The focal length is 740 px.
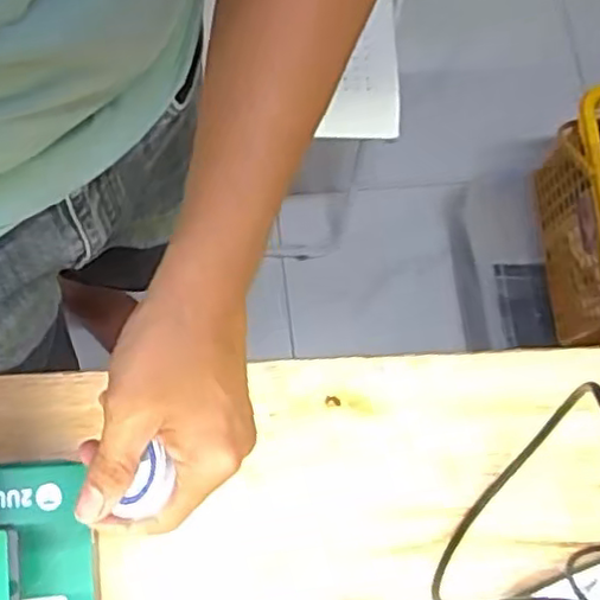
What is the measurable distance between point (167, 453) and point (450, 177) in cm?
119.6

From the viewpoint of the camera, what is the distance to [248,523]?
1.657ft

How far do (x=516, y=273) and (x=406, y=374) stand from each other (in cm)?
69.4

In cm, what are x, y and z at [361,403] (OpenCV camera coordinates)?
(3.8, 7.3, 52.7)

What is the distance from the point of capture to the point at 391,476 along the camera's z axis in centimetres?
52.2

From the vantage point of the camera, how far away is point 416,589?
1.635 ft

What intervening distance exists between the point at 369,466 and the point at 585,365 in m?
0.160

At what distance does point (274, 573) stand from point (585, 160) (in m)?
0.771

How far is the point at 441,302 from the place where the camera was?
1.319 metres

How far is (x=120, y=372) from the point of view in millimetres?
319

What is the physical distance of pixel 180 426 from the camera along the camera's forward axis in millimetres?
318

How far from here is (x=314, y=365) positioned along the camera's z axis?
0.534 m

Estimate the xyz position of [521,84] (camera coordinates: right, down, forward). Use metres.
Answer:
(0.379, -0.383, 1.491)

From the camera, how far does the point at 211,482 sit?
1.070 feet

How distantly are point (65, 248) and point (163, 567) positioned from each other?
224 mm

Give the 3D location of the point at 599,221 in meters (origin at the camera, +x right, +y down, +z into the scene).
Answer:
(0.359, -0.093, 1.038)

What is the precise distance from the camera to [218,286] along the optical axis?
12.81 inches

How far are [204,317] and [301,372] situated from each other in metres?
0.218
